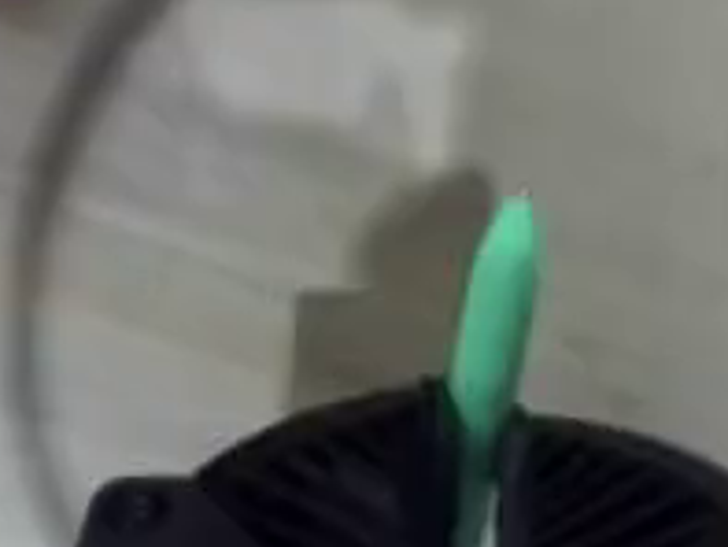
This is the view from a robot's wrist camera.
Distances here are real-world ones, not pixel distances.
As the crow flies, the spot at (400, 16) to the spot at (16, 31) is 0.067 meters.
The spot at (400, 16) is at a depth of 0.241 meters.
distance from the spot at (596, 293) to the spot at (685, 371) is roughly 0.023 meters
